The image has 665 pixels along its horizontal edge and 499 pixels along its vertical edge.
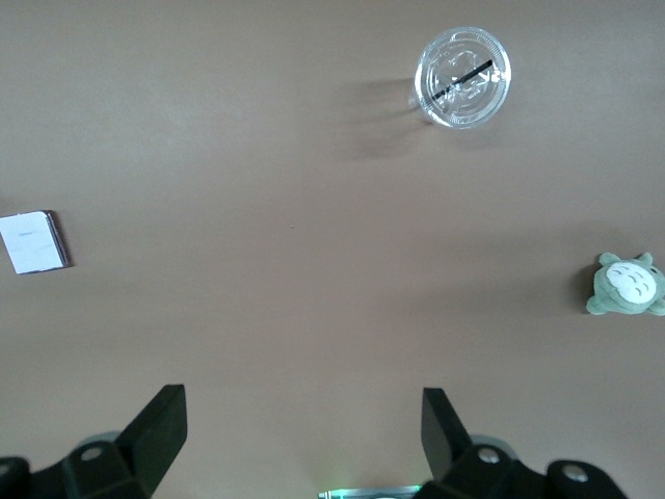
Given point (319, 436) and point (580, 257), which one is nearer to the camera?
point (580, 257)

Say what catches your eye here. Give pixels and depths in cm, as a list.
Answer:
- phone (33, 241): 57.3 cm

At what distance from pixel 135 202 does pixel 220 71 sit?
0.222 metres

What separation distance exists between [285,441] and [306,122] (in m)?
0.512

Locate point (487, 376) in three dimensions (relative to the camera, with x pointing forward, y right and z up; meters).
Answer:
(0.644, 0.246, -0.202)

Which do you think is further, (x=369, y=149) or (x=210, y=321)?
(x=210, y=321)

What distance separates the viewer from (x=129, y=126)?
0.556 metres

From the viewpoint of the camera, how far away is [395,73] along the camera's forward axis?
541mm

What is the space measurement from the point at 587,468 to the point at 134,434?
12.2cm

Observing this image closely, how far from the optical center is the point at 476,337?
2.061 ft

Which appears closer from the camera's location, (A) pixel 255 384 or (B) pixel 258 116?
(B) pixel 258 116

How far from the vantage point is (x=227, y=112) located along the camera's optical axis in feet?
1.813

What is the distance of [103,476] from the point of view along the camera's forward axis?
98 millimetres

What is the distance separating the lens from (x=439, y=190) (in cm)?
57.7

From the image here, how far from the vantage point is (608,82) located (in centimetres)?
54.3

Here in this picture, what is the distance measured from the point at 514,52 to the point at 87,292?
0.707 metres

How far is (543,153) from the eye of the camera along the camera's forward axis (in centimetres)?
56.5

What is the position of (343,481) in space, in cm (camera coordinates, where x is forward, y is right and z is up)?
(69.0, 1.4, -39.9)
